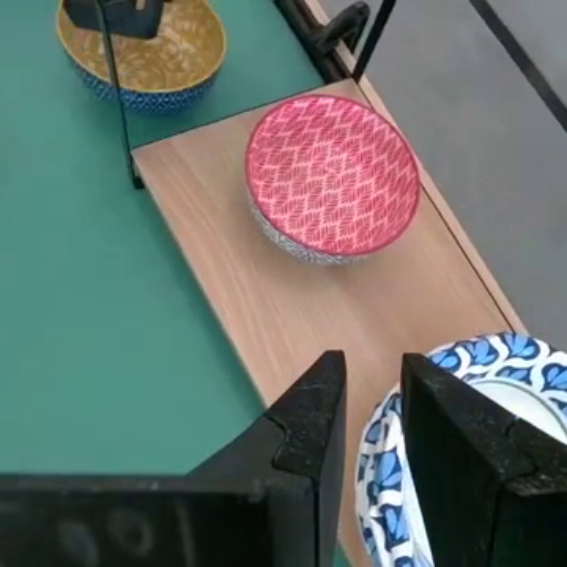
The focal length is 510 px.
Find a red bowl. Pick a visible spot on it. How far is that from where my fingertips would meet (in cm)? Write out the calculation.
Where the fingertips would meet: at (374, 371), depth ≈ 10.9 cm
Red bowl: at (333, 170), depth ≈ 38.0 cm
Forward = object depth - fingertip depth = 38.0 - 10.9 = 27.1 cm
Right of the fingertips ≈ -0.5 cm
Down from the fingertips ≈ -10.3 cm
Total distance = sqrt(forward^2 + right^2 + down^2) = sqrt(27.1^2 + (-0.5)^2 + (-10.3)^2) = 29.0 cm
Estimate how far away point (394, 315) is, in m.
0.390
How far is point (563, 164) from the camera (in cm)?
171.3
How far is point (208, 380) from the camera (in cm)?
37.1
